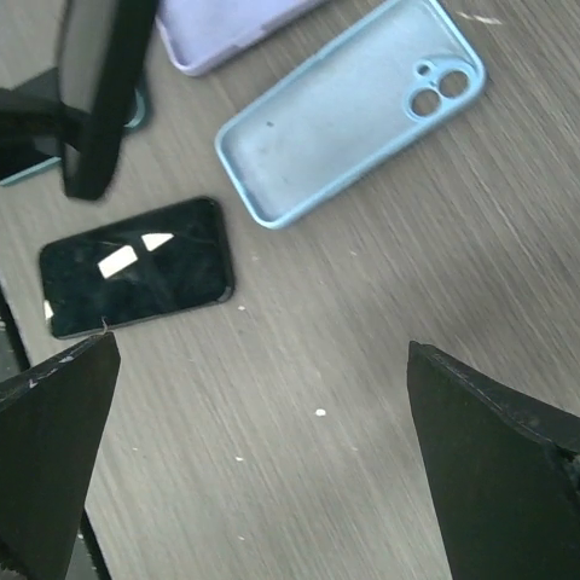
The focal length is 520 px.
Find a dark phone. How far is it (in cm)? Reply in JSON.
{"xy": [137, 271], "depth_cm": 35.1}
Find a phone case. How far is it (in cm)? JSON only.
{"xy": [336, 117], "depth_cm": 31.1}
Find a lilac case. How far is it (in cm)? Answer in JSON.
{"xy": [212, 29], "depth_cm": 34.2}
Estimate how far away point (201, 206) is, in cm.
33.7
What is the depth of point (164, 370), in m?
0.35
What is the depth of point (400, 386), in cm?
29.6
